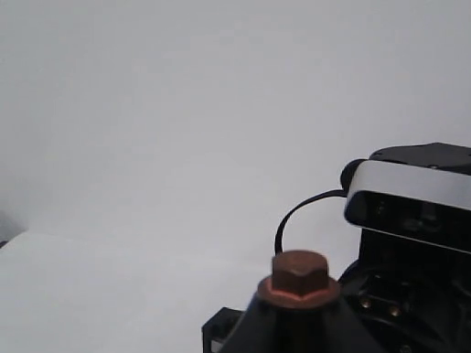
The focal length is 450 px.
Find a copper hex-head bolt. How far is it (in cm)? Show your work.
Location: (299, 283)
Endpoints: (298, 251), (298, 308)
Size in the image = 308 − 251 = 57 px
Actual size ≈ 1.3 cm
Depth = focal length × actual size / size in the image = 450 × 1.3 / 57 = 10.3 cm
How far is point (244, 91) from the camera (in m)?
0.643
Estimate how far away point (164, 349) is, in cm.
50.8
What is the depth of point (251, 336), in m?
0.090
